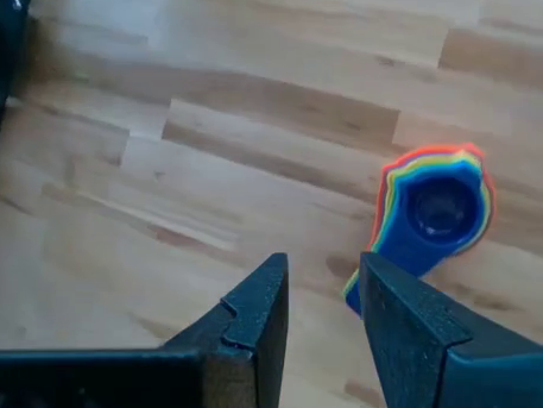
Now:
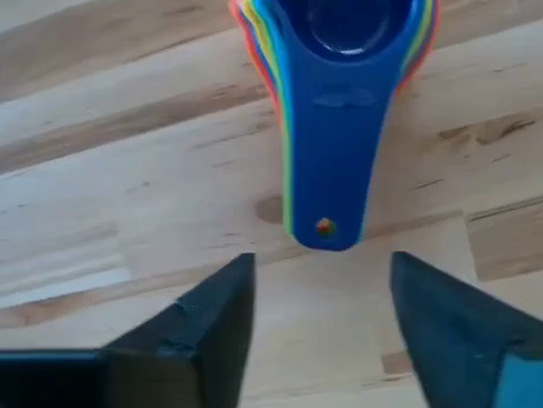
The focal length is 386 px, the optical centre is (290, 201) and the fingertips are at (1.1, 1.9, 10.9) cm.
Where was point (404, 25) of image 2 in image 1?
[459, 239]
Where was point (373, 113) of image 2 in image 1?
[425, 265]
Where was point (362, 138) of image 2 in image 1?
[410, 275]
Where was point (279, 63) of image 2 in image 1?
[390, 215]
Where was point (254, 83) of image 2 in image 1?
[368, 192]
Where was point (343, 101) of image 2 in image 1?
[411, 253]
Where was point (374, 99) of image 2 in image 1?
[428, 261]
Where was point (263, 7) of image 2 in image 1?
[398, 186]
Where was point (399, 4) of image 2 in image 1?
[462, 228]
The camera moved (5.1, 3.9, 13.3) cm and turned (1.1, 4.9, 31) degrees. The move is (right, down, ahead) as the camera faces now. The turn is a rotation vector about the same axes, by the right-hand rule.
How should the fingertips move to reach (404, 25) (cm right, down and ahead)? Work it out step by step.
Match in image 1: (459, 239)
Lens distortion: small
Corrected for the turn = (459, 239) rotated by (-1.1, -4.9, -31) degrees = (420, 164)
Parallax in y = 164 - 25 = 139 px
Pixels from centre = 164 - 201 = -37 px
Depth = (focal length * move down - pixels from centre * move ahead) / parallax = (386 * 3.9 - (-37) * 13.3) / 139 = (1505.4 - (-492.1)) / 139 = 1997.5 / 139 = 14.4 cm
Right of the camera = (x - centre x) * depth / focal length = (404 - 290) * 14.4 / 386 = 4.3 cm
Down from the camera = (y - centre y) * depth / focal length = (25 - 201) * 14.4 / 386 = -6.6 cm
From the fingertips = (right, down, depth) - fingertips = (4.3, -6.6, 14.4) - (1.1, 1.9, 10.9) = (3.2, -8.5, 3.5) cm
Would the fingertips close on that exact spot? no
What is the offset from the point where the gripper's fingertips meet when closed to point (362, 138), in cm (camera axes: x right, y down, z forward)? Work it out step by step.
Match in image 1: (410, 275)
Lens distortion: small
Corrected for the turn = (410, 275) rotated by (-1.1, -4.9, -31) degrees = (399, 218)
Parallax in y = 218 - 138 = 80 px
Pixels from centre = 218 - 201 = 17 px
Depth = (focal length * move down - pixels from centre * move ahead) / parallax = (386 * 3.9 - 17 * 13.3) / 80 = (1505.4 - 226.1) / 80 = 1279.3 / 80 = 16.0 cm
Right of the camera = (x - centre x) * depth / focal length = (362 - 290) * 16.0 / 386 = 3.0 cm
Down from the camera = (y - centre y) * depth / focal length = (138 - 201) * 16.0 / 386 = -2.6 cm
From the fingertips = (right, down, depth) - fingertips = (3.0, -2.6, 16.0) - (1.1, 1.9, 10.9) = (1.9, -4.5, 5.1) cm
Would the fingertips close on that exact spot? no
